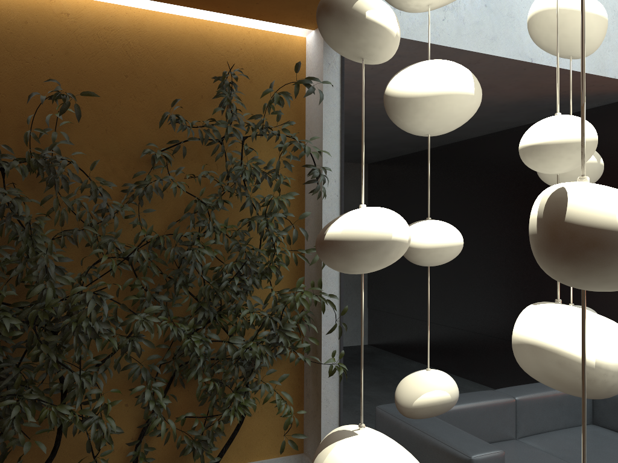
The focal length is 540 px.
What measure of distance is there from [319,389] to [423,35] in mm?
2307

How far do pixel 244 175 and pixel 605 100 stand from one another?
3.71 m

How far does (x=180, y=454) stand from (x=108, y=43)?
7.29ft

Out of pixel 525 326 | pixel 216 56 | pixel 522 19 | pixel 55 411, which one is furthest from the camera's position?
pixel 522 19

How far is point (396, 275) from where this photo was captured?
811cm

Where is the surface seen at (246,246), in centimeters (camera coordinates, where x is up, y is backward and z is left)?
(-9, -298, 35)

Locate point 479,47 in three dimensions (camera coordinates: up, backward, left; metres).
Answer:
(1.24, -3.62, -1.15)

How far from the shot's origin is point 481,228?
6.45 meters

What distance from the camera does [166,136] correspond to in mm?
3004

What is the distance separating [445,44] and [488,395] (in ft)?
7.80

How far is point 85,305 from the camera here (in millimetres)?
2361

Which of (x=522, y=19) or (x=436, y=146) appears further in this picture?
(x=436, y=146)

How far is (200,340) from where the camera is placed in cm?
283

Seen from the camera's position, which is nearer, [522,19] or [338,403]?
[338,403]

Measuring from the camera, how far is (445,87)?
0.64 m

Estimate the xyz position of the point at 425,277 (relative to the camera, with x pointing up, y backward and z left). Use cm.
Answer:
(-63, -745, -162)

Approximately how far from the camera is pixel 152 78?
2.98m

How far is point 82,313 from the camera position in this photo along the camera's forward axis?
2.34 metres

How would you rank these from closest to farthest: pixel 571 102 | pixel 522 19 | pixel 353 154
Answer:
1. pixel 571 102
2. pixel 522 19
3. pixel 353 154

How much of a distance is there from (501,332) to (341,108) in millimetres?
4048

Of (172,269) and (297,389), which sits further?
(297,389)

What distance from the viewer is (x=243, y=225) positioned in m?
2.94

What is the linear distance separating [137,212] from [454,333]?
5.05 metres
